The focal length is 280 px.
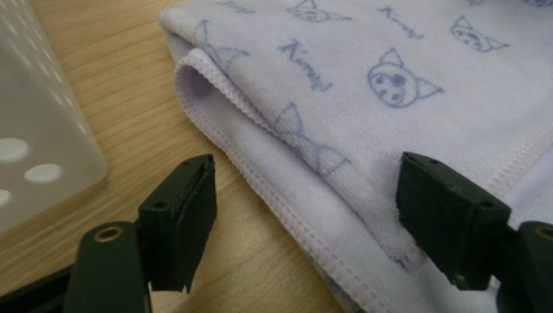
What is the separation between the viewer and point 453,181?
68 mm

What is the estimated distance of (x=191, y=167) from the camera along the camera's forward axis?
0.084 meters

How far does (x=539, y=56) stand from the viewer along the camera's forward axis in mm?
131

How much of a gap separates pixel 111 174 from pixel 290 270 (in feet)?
0.267

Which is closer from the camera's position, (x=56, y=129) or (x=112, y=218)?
(x=56, y=129)

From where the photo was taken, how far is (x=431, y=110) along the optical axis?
0.357ft

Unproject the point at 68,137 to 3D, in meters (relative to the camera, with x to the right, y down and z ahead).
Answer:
(-0.064, -0.006, 0.087)

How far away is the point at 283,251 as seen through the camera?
10.4 centimetres

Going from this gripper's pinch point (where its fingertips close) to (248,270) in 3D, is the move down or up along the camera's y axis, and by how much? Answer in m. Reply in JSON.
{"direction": "down", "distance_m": 0.033}

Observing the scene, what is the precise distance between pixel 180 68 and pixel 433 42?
11.3cm

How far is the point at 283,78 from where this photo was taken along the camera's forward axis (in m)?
0.106

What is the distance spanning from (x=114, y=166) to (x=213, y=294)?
0.066 metres

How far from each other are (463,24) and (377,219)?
12.0cm

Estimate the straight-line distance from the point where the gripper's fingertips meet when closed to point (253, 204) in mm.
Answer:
22

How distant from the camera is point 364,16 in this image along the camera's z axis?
133mm

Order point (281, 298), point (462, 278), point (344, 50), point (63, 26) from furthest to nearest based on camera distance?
point (63, 26), point (344, 50), point (281, 298), point (462, 278)

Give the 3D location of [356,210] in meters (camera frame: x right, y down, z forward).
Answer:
(0.023, 0.016, 0.082)

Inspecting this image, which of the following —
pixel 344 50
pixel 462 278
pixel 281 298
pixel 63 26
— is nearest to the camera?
pixel 462 278

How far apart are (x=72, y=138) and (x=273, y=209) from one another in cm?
6.8

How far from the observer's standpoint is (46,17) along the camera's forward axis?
16.1 cm

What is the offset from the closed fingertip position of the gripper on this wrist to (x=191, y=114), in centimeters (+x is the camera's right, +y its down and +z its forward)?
(-4.6, -2.6, 0.8)

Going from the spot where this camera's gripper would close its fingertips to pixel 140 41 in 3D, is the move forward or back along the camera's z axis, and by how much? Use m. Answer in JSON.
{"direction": "forward", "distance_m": 0.042}

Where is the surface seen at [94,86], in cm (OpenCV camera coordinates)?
(-8.9, -3.4, 13.8)

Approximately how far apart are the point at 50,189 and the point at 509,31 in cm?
21.0

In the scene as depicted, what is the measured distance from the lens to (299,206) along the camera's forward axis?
0.294 feet

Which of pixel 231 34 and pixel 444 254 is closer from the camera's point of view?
pixel 444 254

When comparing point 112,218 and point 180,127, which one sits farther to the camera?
point 180,127
